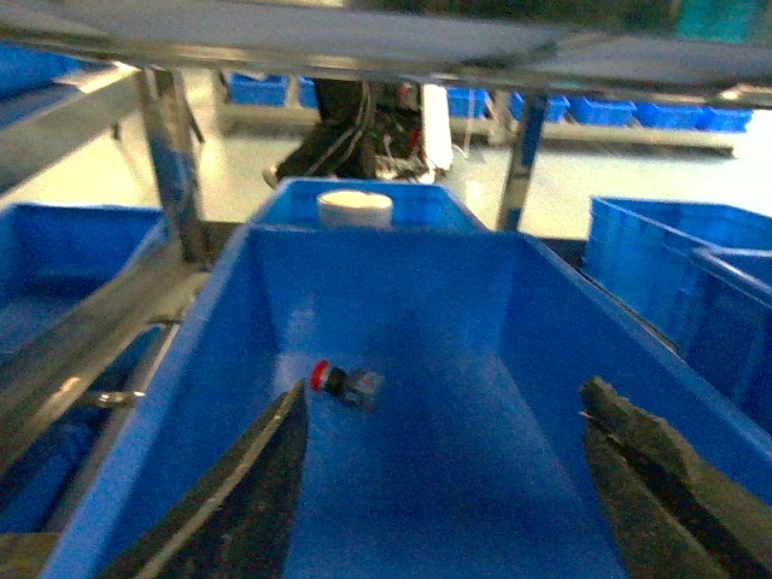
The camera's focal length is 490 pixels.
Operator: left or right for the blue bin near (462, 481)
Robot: right
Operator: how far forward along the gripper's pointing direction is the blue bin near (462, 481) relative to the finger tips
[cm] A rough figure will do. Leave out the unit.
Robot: 23
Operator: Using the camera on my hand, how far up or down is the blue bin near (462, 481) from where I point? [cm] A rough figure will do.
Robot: 31 down
